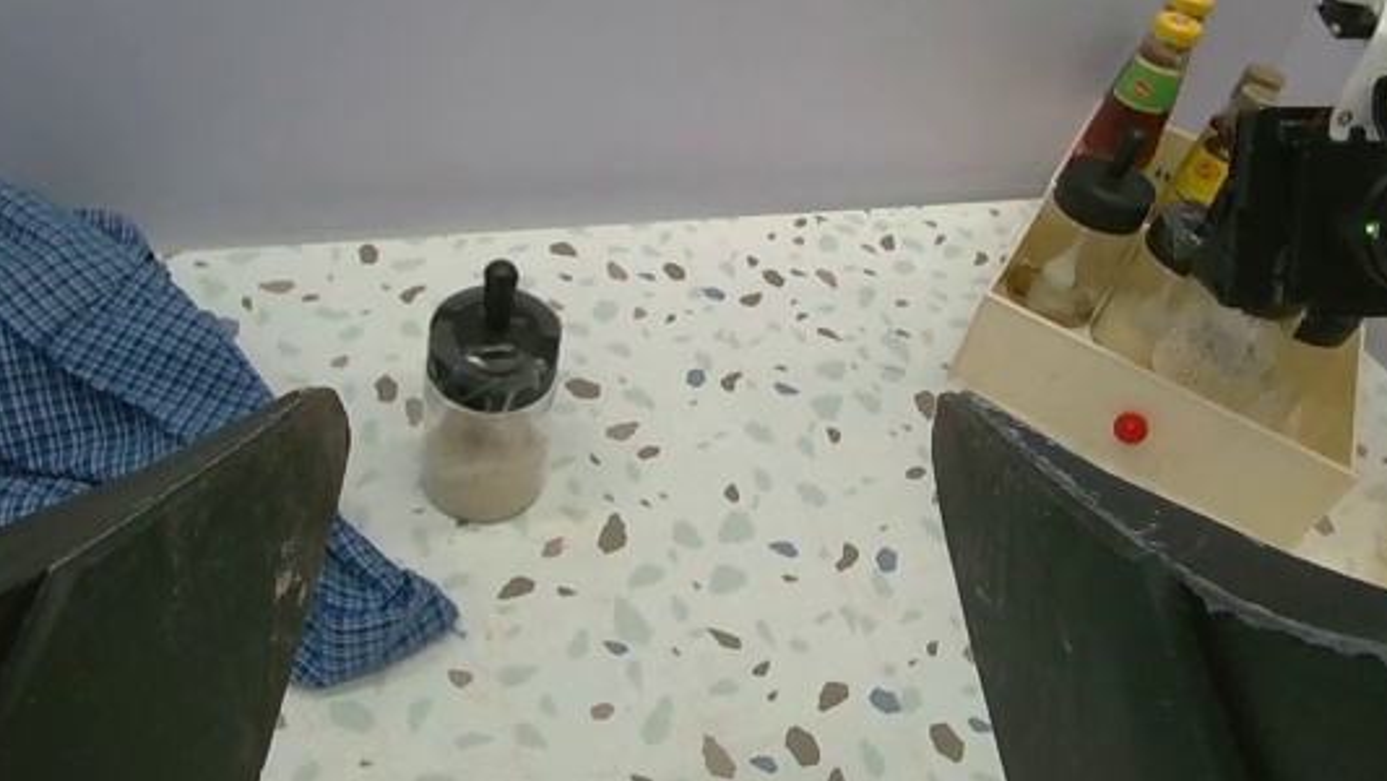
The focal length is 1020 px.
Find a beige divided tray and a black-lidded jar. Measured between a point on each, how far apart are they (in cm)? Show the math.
Beige divided tray: at (1268, 485), depth ≈ 58.6 cm
Black-lidded jar: at (495, 337), depth ≈ 46.7 cm
Difference across the image ≈ 43.7 cm
Depth difference = 58.6 - 46.7 = 11.9 cm
Total distance = √(difference across the image² + depth difference²) = √(43.7² + 11.9²) = 45.3 cm
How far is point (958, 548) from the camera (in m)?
0.14
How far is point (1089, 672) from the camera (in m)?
0.09
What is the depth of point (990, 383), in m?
0.66
